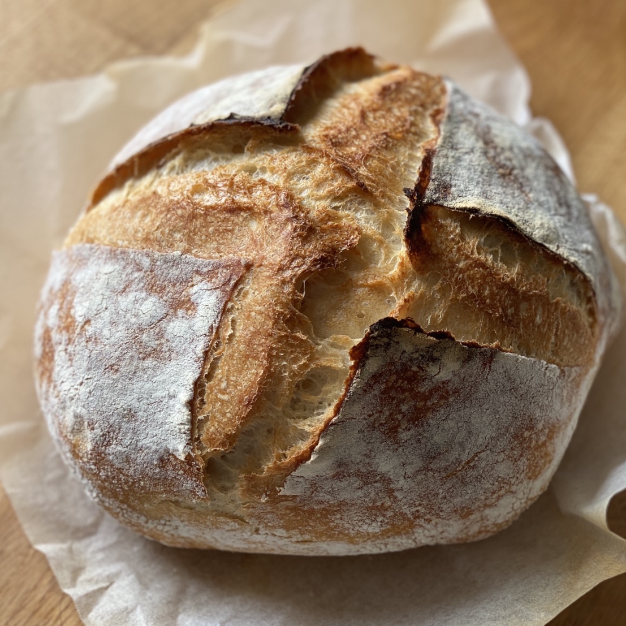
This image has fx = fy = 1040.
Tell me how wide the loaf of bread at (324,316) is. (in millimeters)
225

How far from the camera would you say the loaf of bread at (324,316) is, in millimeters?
393

